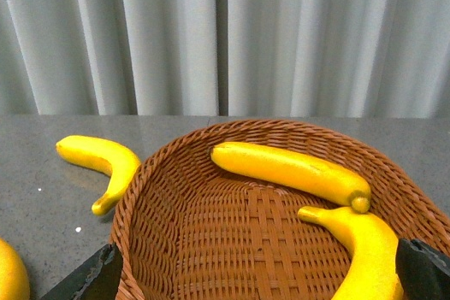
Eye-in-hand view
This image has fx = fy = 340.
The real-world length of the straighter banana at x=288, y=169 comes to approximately 17.8 centimeters.
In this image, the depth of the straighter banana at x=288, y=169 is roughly 37.7 centimeters.
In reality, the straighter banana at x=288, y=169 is 4.0 centimeters wide.
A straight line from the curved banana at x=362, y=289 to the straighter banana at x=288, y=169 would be 17.1 centimeters long.
